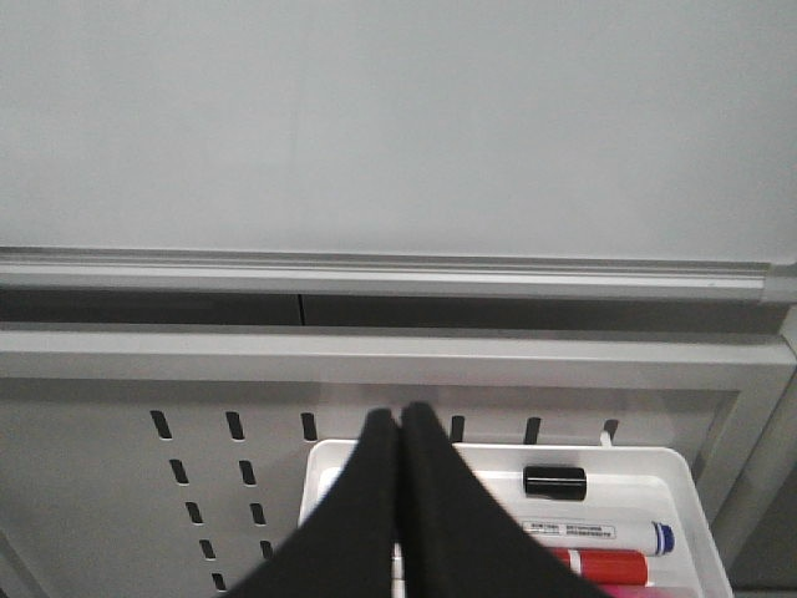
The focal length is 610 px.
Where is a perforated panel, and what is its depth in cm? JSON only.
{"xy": [126, 450], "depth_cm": 34.8}
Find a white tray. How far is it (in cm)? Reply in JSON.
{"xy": [691, 500], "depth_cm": 31.2}
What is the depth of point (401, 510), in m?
0.092
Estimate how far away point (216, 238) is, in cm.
25.0
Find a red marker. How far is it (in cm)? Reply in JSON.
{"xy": [610, 567], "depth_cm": 29.0}
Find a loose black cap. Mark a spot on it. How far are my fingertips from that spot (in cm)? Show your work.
Where the fingertips would meet: pixel (406, 451), depth ≈ 11.7 cm
Loose black cap: pixel (557, 481), depth ≈ 32.3 cm
Forward = object depth - fingertip depth = 32.3 - 11.7 = 20.6 cm
Right of the fingertips ≈ 8.0 cm
Down from the fingertips ≈ 7.1 cm
Total distance = sqrt(forward^2 + right^2 + down^2) = sqrt(20.6^2 + 8.0^2 + 7.1^2) = 23.2 cm
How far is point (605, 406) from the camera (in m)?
0.320
